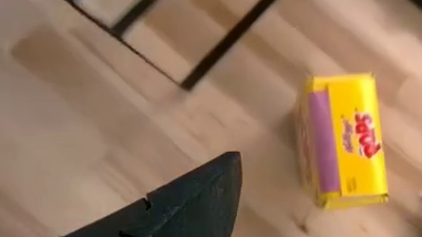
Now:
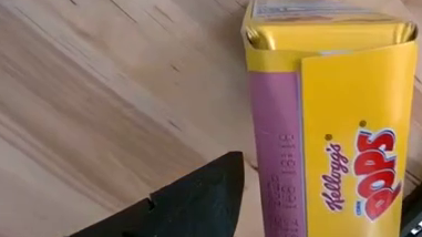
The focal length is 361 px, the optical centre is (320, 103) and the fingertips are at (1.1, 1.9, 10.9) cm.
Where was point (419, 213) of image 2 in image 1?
out of view
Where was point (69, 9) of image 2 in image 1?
[188, 122]
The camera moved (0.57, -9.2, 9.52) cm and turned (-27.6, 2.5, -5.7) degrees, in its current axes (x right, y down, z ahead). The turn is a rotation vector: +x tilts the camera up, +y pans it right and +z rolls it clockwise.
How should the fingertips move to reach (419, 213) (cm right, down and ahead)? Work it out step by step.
In image 1: out of view, so can't triangulate
Depth by eye ≈ 23.5 cm
Right of the camera = (x - centre x) * depth / focal length = (419 - 320) * 23.5 / 361 = 6.4 cm
Down from the camera = (y - centre y) * depth / focal length = (213 - 103) * 23.5 / 361 = 7.2 cm
From the fingertips = (right, down, depth) - fingertips = (6.4, 7.2, 23.5) - (1.1, 1.9, 10.9) = (5.3, 5.3, 12.6) cm
Between the fingers? no
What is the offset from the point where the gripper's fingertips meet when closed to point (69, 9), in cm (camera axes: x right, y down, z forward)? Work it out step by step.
In image 1: (188, 122)
Lens distortion: small
Without the rotation = (188, 122) rotated by (27.6, -2.5, 5.7) degrees = (162, -80)
Parallax in x = 162 - 69 = 93 px
Pixels from centre = 162 - 320 = -158 px
Depth = (focal length * move right - pixels from centre * move ahead) / parallax = (361 * 0.57 - (-158) * 9.52) / 93 = (205.77 - (-1504.16)) / 93 = 1709.93 / 93 = 18.4 cm
Right of the camera ≈ -13.0 cm
Down from the camera ≈ -4.9 cm
From the fingertips = (right, down, depth) - fingertips = (-13.0, -4.9, 18.4) - (1.1, 1.9, 10.9) = (-14.1, -6.8, 7.5) cm
Between the fingers? no
